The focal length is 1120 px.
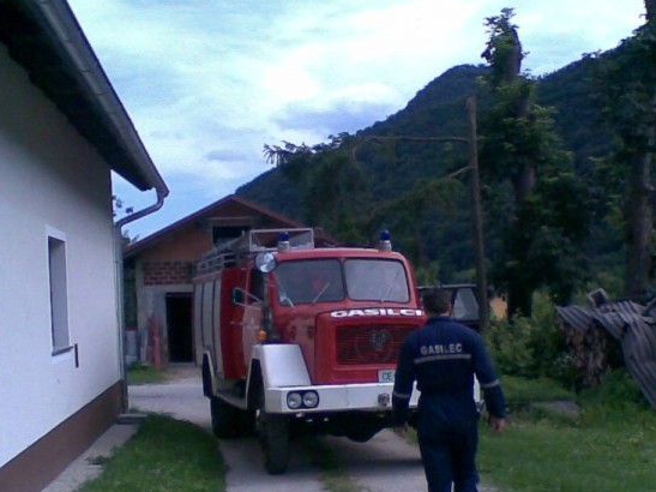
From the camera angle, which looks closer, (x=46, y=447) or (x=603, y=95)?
(x=46, y=447)

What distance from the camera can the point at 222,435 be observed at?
1589 centimetres

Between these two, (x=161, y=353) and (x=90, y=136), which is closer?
(x=90, y=136)

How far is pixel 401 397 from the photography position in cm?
776

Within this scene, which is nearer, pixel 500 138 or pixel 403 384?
pixel 403 384

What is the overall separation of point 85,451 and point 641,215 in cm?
1181

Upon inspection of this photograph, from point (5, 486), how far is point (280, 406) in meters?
3.45

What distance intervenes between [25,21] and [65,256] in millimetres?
4682

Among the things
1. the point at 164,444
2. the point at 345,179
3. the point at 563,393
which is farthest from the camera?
the point at 345,179

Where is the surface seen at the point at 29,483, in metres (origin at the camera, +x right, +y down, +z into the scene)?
(-2.61, 2.07, 9.85)

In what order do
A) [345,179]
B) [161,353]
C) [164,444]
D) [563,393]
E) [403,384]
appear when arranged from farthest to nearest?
[161,353], [345,179], [563,393], [164,444], [403,384]

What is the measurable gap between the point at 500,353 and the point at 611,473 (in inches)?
444

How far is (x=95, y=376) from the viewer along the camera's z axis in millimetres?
14957

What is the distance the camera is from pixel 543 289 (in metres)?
30.7

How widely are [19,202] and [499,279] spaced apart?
22.6 meters

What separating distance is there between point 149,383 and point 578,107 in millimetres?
21835

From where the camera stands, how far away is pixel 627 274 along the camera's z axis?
69.2 ft

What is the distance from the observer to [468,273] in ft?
127

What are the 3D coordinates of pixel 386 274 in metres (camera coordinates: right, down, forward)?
(0.70, 0.34, 13.28)

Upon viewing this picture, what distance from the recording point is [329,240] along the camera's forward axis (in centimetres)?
1767

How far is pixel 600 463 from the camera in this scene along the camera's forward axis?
446 inches

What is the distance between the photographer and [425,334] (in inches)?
308

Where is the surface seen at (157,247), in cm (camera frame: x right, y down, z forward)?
(-554, 7, 3682)
